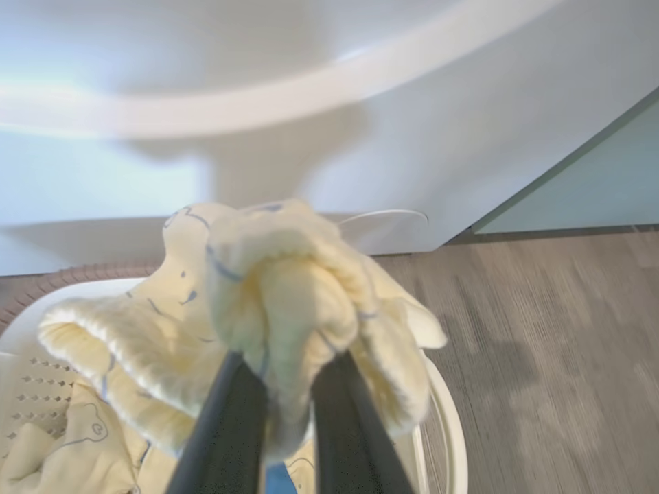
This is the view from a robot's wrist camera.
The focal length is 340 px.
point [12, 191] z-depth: 0.181 meters
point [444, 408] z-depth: 0.211 meters
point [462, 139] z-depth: 0.212 meters
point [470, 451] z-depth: 0.373 meters
